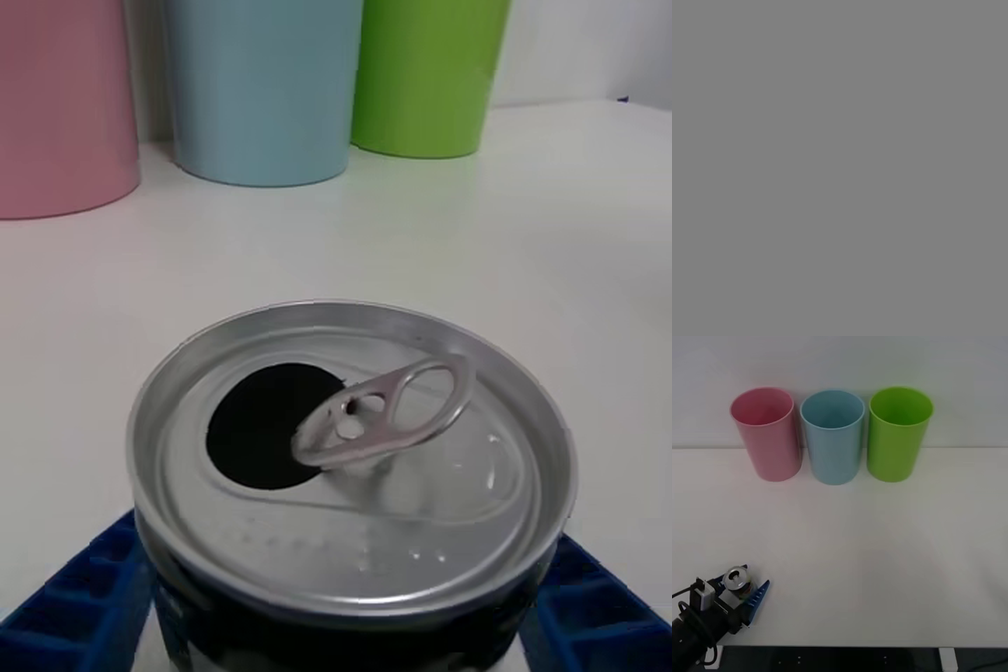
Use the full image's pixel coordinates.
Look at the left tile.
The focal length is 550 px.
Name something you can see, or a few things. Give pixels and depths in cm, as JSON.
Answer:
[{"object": "can", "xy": [349, 508], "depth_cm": 6.0}]

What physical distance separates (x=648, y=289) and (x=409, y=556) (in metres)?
0.322

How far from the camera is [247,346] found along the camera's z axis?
0.081m

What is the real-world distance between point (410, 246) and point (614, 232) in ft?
0.510

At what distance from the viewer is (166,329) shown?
260 mm

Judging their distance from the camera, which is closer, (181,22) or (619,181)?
(181,22)

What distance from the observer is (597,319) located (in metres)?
0.288

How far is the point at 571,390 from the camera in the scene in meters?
0.238

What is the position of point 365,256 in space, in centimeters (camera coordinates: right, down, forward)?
(1.8, -4.8, 33.8)

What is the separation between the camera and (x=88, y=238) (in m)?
0.338

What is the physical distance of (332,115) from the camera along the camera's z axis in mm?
423

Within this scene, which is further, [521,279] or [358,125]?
[358,125]

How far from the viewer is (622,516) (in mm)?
183

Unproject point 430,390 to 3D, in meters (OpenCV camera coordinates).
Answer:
(0.013, 0.007, 0.075)

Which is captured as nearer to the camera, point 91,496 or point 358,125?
point 91,496

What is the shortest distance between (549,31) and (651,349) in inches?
23.69

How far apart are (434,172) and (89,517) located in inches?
16.06

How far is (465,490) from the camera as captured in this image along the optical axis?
6.2 cm
